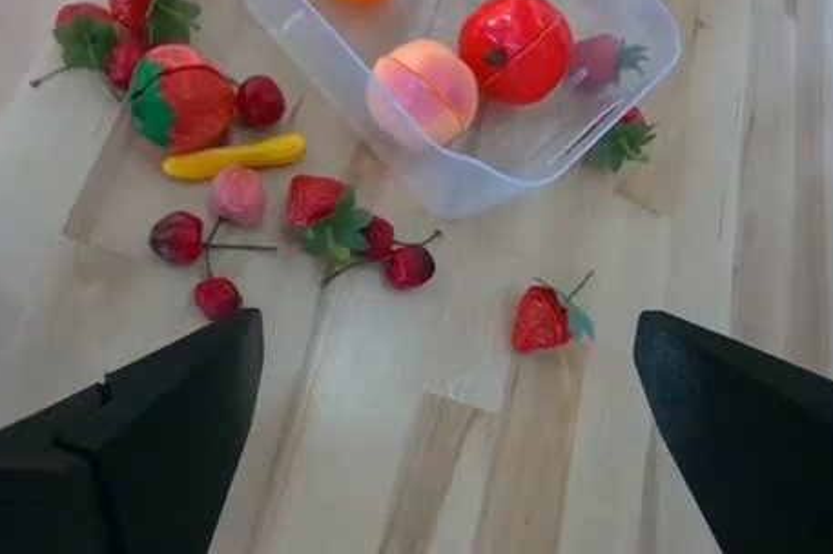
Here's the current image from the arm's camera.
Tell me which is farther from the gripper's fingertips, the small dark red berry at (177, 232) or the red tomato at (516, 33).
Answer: The red tomato.
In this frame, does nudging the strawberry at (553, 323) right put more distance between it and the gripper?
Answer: Yes.
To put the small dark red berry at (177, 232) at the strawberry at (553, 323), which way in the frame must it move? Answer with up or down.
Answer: Down.
